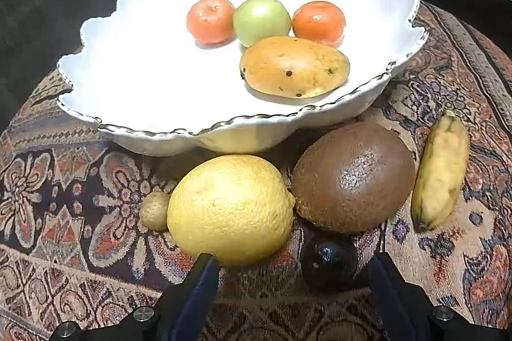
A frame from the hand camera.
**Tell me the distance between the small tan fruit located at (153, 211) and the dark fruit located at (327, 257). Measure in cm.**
9.7

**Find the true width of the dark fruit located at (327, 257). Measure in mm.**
28

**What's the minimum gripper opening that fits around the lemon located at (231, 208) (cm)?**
5.7

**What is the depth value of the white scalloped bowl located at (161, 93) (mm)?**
207

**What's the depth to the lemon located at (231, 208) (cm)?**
11.4

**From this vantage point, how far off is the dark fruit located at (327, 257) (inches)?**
5.1

